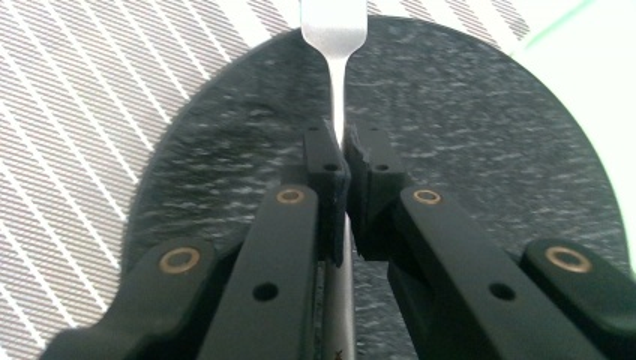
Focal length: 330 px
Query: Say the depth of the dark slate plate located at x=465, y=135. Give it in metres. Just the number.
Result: 0.149
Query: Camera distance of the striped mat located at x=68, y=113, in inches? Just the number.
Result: 5.4
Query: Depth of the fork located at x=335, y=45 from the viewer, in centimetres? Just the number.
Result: 12.3
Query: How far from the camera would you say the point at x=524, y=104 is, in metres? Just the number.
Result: 0.148
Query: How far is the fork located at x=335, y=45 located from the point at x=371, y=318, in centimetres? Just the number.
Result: 11.2
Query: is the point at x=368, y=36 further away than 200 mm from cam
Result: Nope.
